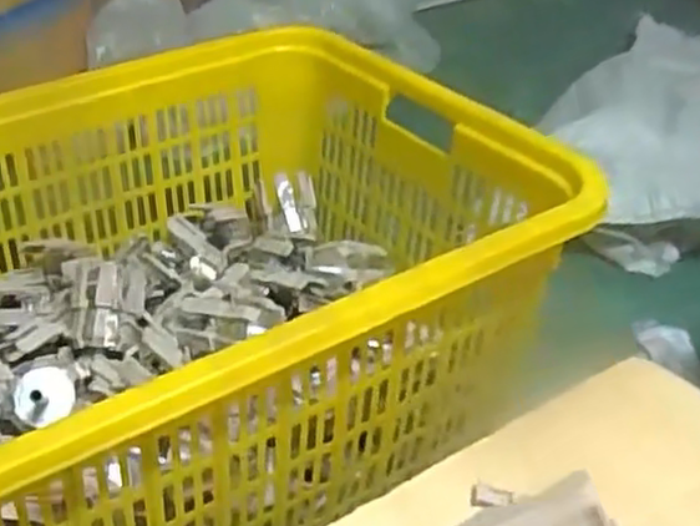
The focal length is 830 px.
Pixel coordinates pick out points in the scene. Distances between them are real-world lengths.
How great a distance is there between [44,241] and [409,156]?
49.4 centimetres

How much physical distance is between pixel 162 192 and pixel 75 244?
16.0cm

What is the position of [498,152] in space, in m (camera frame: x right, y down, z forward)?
(0.164, -0.127, 0.978)

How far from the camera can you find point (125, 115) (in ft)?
3.536

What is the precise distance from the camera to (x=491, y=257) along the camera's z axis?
77.5cm

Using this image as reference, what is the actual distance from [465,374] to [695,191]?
62.9cm

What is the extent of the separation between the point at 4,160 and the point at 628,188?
37.74 inches

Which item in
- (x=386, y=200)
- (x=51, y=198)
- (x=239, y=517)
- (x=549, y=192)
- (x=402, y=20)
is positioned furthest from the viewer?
(x=402, y=20)

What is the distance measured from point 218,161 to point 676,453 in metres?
0.697

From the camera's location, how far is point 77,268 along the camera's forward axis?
3.299ft

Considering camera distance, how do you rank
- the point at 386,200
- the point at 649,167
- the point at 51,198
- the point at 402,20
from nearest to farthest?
the point at 51,198
the point at 386,200
the point at 649,167
the point at 402,20

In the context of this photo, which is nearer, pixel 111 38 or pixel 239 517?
pixel 239 517

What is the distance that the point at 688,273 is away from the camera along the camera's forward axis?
1.400 meters

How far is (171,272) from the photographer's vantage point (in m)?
1.111

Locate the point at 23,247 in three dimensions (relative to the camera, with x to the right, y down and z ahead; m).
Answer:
(-0.427, -0.018, 1.043)

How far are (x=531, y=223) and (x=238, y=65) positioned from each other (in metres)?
0.510

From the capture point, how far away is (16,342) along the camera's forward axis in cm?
98.0

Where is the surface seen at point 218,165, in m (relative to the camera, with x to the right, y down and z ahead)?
(-0.192, -0.143, 1.201)

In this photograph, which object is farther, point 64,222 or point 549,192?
point 64,222

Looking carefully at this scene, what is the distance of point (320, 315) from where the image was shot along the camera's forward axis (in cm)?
68.7

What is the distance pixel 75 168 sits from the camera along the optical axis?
106.4cm

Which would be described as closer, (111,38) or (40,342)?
(40,342)

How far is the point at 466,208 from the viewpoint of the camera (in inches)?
43.11
